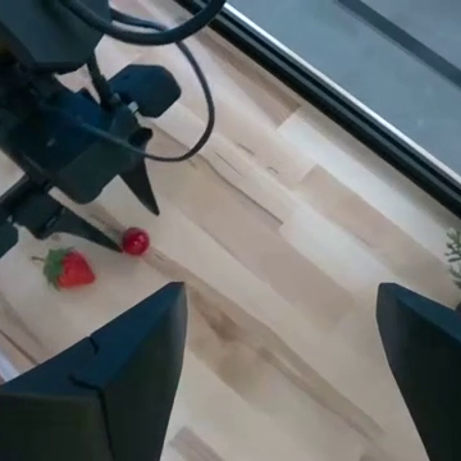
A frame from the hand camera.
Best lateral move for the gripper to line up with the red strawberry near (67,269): left.
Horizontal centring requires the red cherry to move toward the right.
